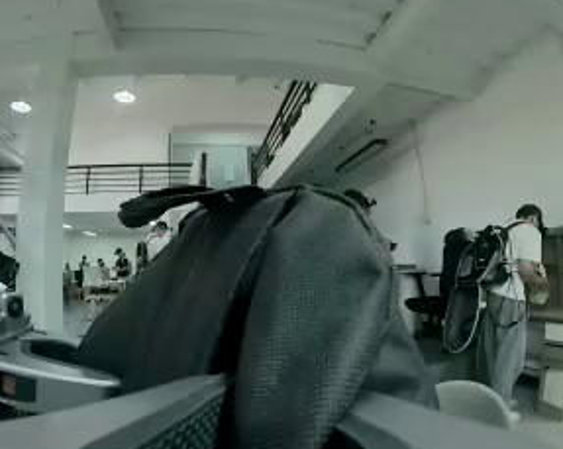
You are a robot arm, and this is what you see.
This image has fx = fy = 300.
the surface at column 424, row 106 range from camera = 3.2 metres.
the surface at column 240, row 28 depth estimate = 2.0 metres.
estimated depth of the surface at column 495, row 342 = 1.7 metres.
depth excess of the surface at column 458, row 71 over the surface at column 163, row 38 = 0.7 metres.
the surface at column 132, row 18 observed depth = 1.7 metres.
the surface at column 163, row 38 to the surface at column 495, row 342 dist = 3.1 metres.
depth to the surface at column 53, row 167 = 1.6 metres.
